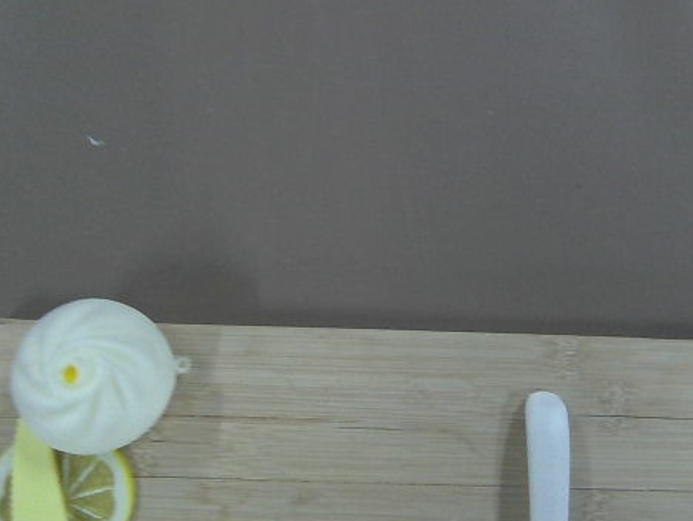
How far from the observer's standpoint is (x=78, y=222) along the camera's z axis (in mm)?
316

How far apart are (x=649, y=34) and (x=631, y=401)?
0.563 feet

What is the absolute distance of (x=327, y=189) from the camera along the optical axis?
31.6cm

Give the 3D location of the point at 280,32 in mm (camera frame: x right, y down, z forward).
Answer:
(-30, -105, 327)

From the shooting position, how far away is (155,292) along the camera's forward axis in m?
0.31

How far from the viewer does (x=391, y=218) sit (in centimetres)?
31.4

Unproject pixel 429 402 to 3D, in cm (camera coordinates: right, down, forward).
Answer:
(3.5, 6.0, 28.7)

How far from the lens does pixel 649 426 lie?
283mm

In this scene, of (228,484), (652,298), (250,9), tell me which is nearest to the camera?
(228,484)

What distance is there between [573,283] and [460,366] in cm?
6.8

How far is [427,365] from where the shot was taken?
0.29 m

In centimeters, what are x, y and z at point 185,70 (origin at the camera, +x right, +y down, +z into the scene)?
(-7.3, -8.6, 32.5)

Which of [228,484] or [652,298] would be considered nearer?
[228,484]

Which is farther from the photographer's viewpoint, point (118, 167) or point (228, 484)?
point (118, 167)

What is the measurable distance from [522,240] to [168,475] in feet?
0.60

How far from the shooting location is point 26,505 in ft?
0.90

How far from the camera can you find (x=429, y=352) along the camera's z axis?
29.0 centimetres

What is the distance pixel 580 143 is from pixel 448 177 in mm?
64

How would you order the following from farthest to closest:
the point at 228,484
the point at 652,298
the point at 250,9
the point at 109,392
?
the point at 250,9 > the point at 652,298 > the point at 228,484 > the point at 109,392

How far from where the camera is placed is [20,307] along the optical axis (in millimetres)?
311

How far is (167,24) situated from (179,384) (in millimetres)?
164

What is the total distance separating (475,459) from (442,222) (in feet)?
0.34

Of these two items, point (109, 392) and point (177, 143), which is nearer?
point (109, 392)
